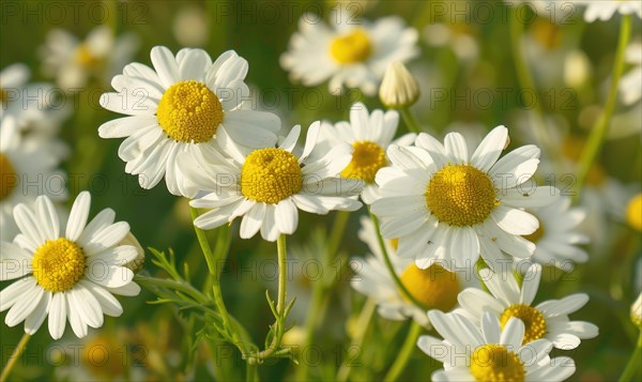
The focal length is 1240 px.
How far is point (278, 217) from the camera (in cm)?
14.8
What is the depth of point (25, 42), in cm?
27.8
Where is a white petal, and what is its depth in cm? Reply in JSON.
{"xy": [78, 216], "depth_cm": 15.9}
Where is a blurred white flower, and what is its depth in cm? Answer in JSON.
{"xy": [348, 50], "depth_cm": 22.2}
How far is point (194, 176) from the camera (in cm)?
15.1
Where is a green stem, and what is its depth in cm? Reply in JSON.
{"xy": [609, 107], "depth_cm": 19.8}
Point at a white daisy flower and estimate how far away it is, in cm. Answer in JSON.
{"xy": [460, 199], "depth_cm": 15.4}
